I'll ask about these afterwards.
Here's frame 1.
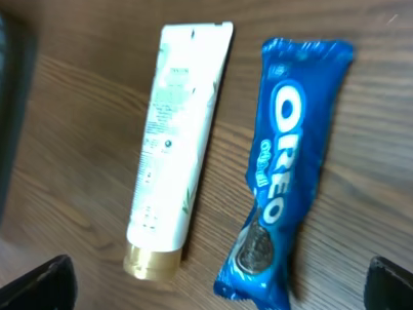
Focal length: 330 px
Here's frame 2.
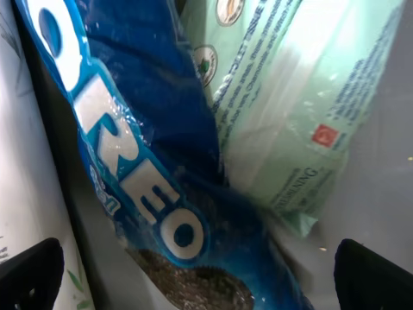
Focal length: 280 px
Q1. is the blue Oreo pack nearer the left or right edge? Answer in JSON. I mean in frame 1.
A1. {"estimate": "right"}

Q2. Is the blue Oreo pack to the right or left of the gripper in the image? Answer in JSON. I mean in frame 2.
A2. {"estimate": "left"}

